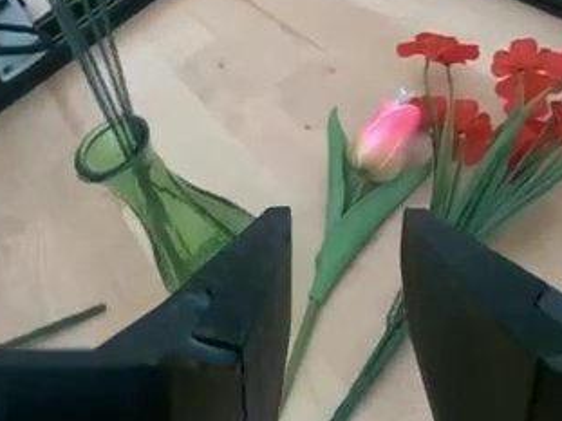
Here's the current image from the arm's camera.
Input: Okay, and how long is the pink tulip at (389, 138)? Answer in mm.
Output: ~51 mm.
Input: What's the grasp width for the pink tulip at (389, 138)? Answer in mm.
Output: ~31 mm.
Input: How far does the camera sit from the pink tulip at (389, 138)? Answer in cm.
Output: ~32.7 cm.
